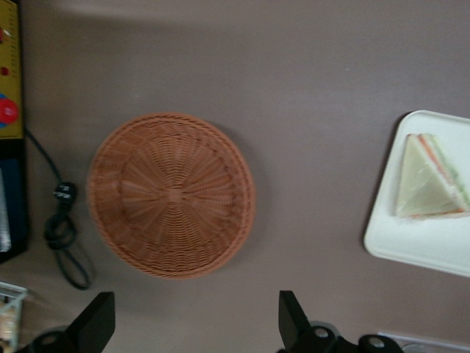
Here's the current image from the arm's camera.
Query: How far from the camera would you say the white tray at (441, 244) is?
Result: 513 mm
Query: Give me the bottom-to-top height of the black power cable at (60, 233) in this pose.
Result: 29 mm
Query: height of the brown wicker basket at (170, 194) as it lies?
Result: 58 mm
